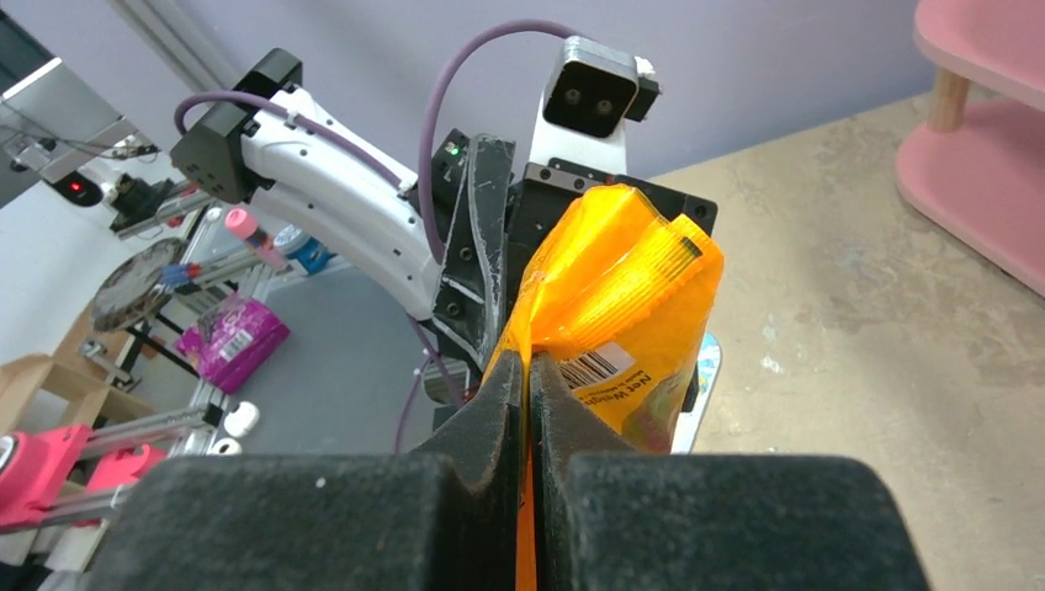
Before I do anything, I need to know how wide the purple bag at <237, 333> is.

Just about 13.2 cm.

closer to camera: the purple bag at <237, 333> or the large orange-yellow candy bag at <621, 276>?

the large orange-yellow candy bag

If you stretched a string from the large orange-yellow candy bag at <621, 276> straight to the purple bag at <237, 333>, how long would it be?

Best guess: 80.4 cm.

